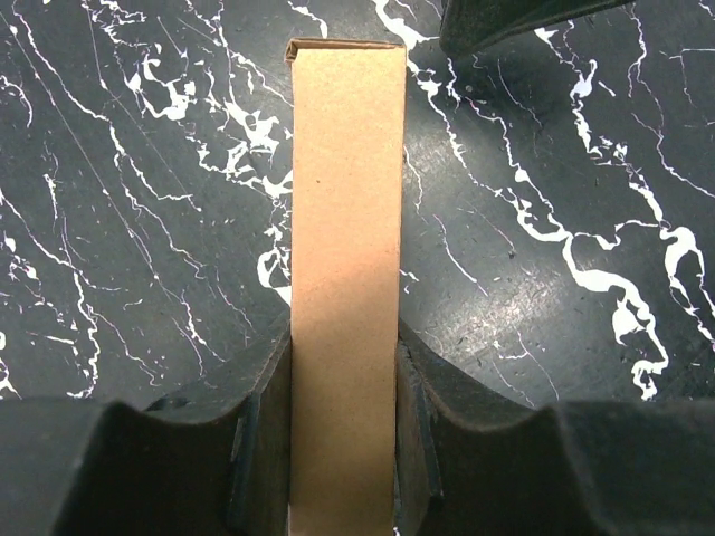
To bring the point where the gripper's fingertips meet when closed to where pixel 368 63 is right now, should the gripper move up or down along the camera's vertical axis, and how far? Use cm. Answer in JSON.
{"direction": "up", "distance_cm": 6.6}

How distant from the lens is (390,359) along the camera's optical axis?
11.6cm

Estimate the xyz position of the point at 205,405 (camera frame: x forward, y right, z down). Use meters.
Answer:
(0.073, -0.024, 0.023)

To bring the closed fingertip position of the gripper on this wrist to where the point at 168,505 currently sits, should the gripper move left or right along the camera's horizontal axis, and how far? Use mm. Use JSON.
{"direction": "left", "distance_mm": 20}

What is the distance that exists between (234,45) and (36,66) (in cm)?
12.2

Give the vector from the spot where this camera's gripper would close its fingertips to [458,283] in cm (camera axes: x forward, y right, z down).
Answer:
(9.3, 6.2, -1.2)

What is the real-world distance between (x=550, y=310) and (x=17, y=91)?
337 millimetres

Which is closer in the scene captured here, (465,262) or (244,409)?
(244,409)

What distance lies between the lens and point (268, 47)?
0.246m

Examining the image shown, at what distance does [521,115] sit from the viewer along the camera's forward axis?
23.6cm

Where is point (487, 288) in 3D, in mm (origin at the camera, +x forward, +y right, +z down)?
(241, 76, 10)

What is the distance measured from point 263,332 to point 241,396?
0.178 metres

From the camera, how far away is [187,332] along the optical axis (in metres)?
0.257

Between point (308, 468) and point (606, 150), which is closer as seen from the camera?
point (308, 468)

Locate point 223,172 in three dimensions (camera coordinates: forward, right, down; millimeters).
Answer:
(251, -72, -57)

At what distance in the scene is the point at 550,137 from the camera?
9.24 inches

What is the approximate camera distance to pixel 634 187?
23.2cm

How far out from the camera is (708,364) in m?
0.233

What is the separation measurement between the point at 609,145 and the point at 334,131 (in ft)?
0.646

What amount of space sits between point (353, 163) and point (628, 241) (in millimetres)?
199

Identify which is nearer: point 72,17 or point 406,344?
point 406,344

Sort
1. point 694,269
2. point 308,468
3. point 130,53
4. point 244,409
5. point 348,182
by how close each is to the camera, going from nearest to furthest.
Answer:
1. point 244,409
2. point 348,182
3. point 308,468
4. point 694,269
5. point 130,53

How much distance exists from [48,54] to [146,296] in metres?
0.156

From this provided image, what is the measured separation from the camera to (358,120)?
0.330 feet

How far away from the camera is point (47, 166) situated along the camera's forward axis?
260 millimetres

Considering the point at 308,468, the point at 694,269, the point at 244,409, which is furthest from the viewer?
the point at 694,269

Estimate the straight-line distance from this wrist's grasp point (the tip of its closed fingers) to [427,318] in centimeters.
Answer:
10.6
